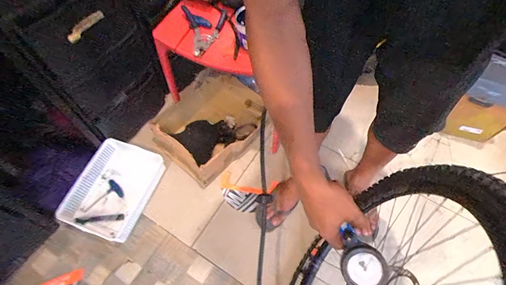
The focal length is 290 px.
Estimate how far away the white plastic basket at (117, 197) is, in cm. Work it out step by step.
Edge pixels: (135, 145), (85, 232)
Physical size across the line of sight ≈ 36.5 cm
Size in the image = √((135 - 85)² + (232 - 145)²) = 100 px
Distance from the camera = focal length × physical size / size in the image = 290 × 36.5 / 100 = 105.8 cm
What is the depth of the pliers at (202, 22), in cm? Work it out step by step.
Edge pixels: (224, 9), (194, 56)
Physical size across the line of sight ≈ 16.5 cm
Size in the image = √((224 - 194)² + (56 - 9)²) = 56 px
Distance from the camera = focal length × physical size / size in the image = 290 × 16.5 / 56 = 85.4 cm
